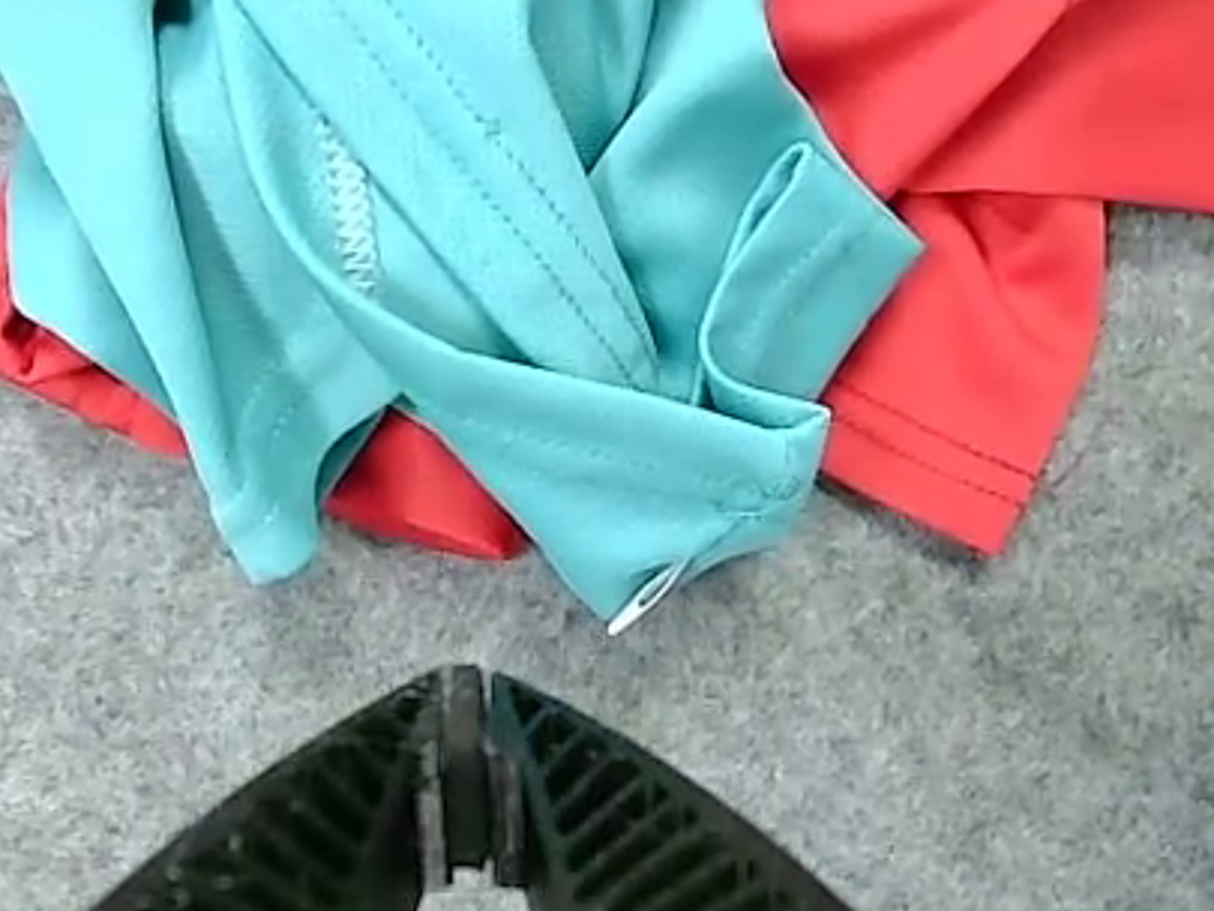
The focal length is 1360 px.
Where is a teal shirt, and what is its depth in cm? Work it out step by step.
Location: (436, 133)
Endpoints: (95, 358), (771, 50)
Size in the image = sqrt((771 - 95)**2 + (358 - 50)**2) = 743 px
Physical size ~ 12.0 cm
Distance = focal length * physical size / size in the image = 1360 * 12.0 / 743 = 22.0 cm
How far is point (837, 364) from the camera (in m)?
0.251
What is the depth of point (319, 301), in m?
0.217
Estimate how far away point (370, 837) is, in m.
0.108
